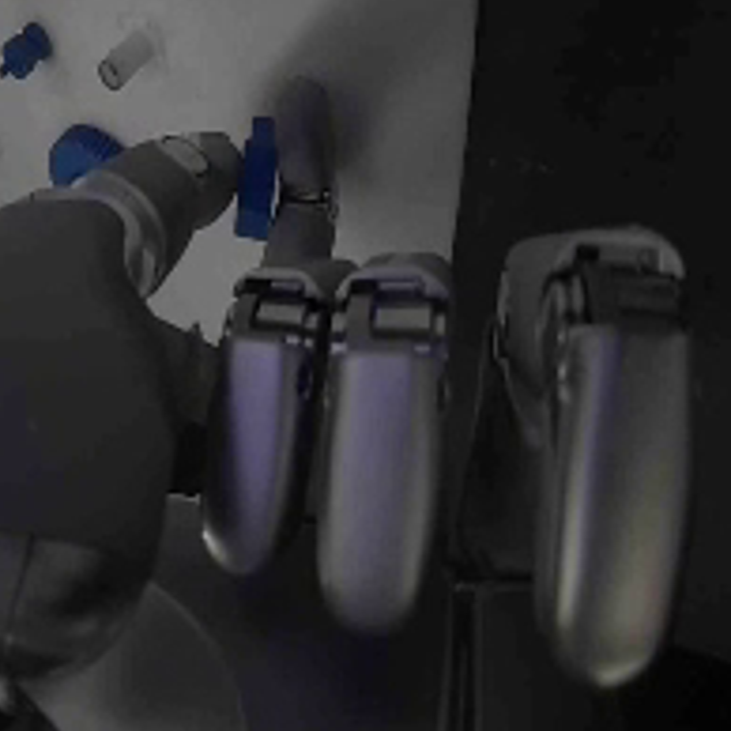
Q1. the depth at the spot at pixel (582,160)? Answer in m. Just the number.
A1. 0.125

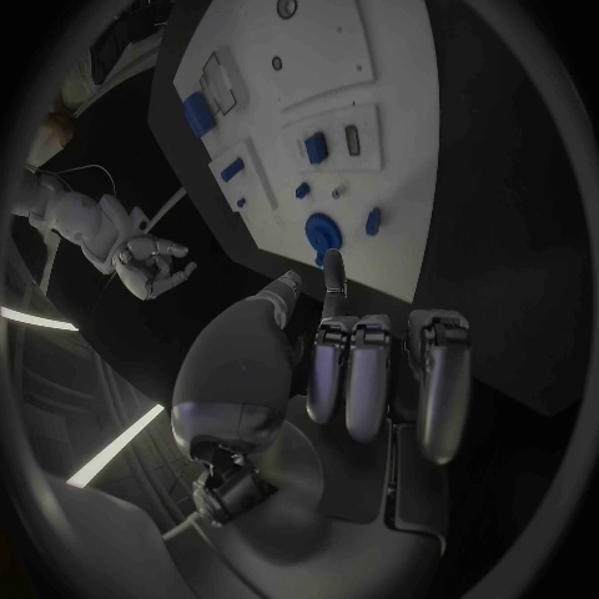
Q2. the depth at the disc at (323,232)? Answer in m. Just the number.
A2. 0.235

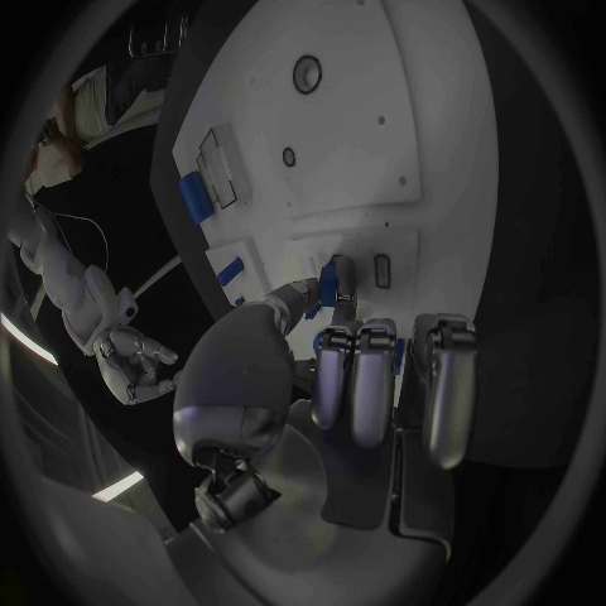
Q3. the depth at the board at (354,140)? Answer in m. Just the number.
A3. 0.084

